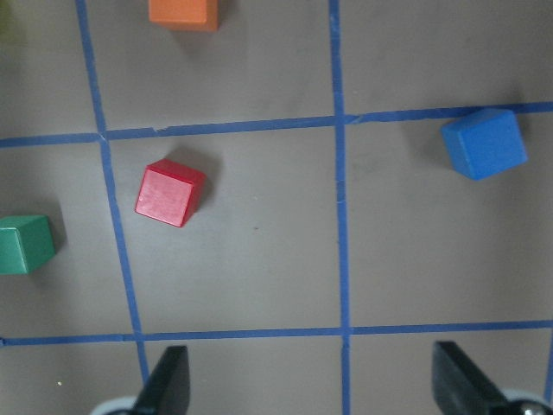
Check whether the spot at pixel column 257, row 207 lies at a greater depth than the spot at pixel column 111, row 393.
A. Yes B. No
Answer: B
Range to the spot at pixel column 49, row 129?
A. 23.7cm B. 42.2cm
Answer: B
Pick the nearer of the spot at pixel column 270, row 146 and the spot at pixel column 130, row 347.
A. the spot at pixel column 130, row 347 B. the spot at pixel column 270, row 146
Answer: B
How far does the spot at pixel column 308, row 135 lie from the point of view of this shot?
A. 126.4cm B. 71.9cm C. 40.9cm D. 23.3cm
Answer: C
